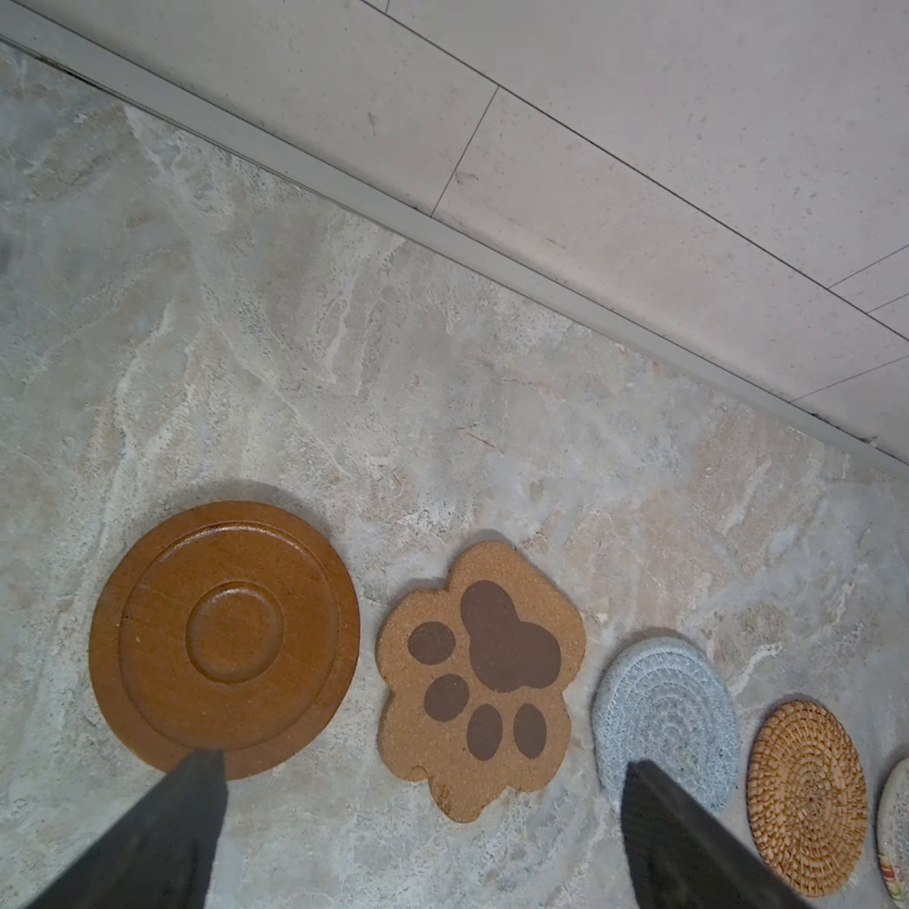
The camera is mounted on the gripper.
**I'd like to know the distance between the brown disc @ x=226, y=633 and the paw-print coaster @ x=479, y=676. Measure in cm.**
12.5cm

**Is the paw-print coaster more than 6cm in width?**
yes

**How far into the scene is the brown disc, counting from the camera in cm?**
22.2cm

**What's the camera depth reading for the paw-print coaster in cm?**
26.2cm

